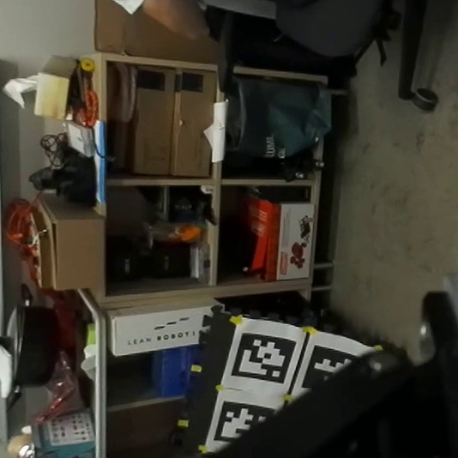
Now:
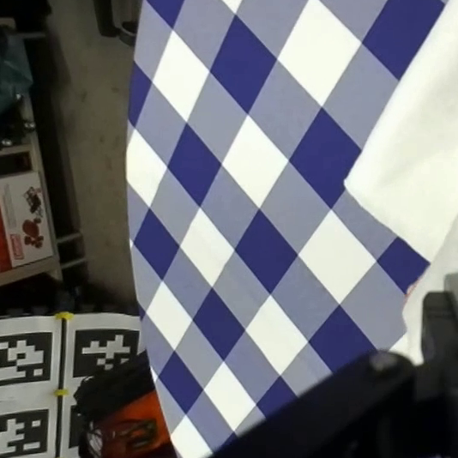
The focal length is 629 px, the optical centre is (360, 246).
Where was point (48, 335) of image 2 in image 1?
[292, 344]
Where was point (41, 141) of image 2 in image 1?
[322, 180]
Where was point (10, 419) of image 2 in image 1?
[244, 409]
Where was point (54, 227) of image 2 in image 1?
[314, 254]
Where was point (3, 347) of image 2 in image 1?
[257, 344]
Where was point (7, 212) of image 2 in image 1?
[284, 233]
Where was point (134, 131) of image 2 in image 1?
out of view
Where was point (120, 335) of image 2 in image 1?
[348, 359]
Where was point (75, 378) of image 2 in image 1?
[302, 388]
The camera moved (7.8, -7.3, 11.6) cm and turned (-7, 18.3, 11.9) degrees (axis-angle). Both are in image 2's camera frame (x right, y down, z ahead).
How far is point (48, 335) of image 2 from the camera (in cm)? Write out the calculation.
In image 1: (292, 344)
Lens distortion: small
Without the rotation = (292, 344) rotated by (7, -18.3, -11.9) degrees = (94, 306)
Parallax in x = 94 - 48 = 46 px
Pixels from centre = 94 - 360 = -266 px
Depth = (focal length * move right - pixels from centre * move ahead) / parallax = (629 * 7.8 - (-266) * 11.6) / 46 = (4906.2 - (-3085.6)) / 46 = 7991.8 / 46 = 173.7 cm
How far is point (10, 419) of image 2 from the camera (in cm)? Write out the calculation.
In image 1: (244, 409)
Lens distortion: small
Without the rotation = (244, 409) rotated by (7, -18.3, -11.9) degrees = (56, 386)
Parallax in x = 56 - 10 = 46 px
Pixels from centre = 56 - 360 = -304 px
Depth = (focal length * move right - pixels from centre * move ahead) / parallax = (629 * 7.8 - (-304) * 11.6) / 46 = (4906.2 - (-3526.4)) / 46 = 8432.6 / 46 = 183.3 cm
